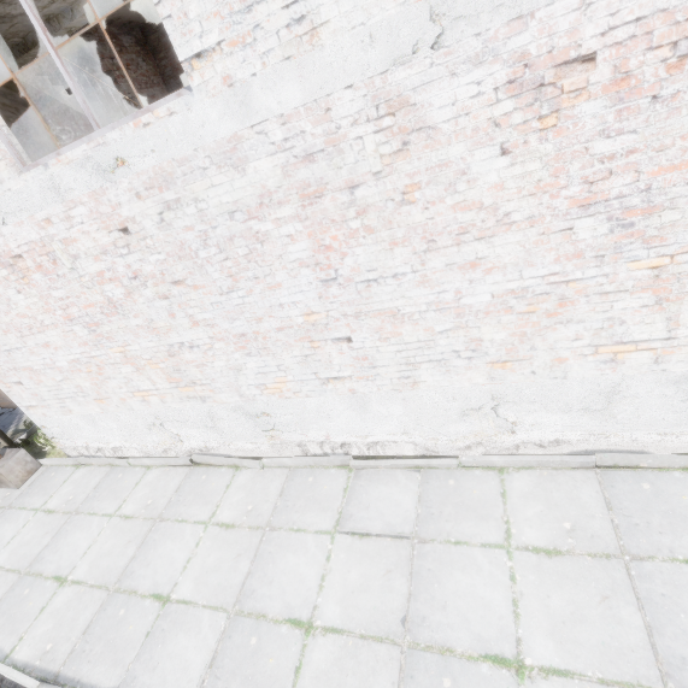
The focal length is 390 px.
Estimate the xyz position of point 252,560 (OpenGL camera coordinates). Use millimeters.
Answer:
(-1162, -2733, -4864)

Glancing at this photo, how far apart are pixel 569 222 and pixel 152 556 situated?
6447 mm

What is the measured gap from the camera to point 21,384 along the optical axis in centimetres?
690

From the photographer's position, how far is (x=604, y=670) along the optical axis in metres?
3.15

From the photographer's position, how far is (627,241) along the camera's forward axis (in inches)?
127

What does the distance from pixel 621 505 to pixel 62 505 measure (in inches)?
339

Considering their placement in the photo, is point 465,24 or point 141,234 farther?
point 141,234

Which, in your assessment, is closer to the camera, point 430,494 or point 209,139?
point 209,139

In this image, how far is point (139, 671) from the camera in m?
4.15

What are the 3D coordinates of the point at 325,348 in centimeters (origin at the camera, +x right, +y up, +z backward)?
(-23, -5, -467)

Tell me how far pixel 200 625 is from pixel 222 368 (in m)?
3.03

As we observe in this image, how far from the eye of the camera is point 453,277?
12.3 feet

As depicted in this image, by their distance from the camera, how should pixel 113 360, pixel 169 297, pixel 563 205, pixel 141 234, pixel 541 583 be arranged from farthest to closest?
pixel 113 360
pixel 169 297
pixel 141 234
pixel 541 583
pixel 563 205

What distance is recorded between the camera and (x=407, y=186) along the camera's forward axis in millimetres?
3356

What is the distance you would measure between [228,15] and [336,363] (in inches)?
135

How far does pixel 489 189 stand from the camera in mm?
3227

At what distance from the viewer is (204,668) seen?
3993 mm

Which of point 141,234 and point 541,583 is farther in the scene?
point 141,234

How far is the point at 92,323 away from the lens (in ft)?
17.8

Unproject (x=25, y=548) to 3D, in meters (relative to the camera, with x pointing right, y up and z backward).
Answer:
(-5.29, -3.40, -6.30)

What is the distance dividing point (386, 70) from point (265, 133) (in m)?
1.13

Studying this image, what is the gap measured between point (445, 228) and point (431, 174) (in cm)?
49

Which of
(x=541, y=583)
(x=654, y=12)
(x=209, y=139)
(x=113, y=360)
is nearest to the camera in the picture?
(x=654, y=12)
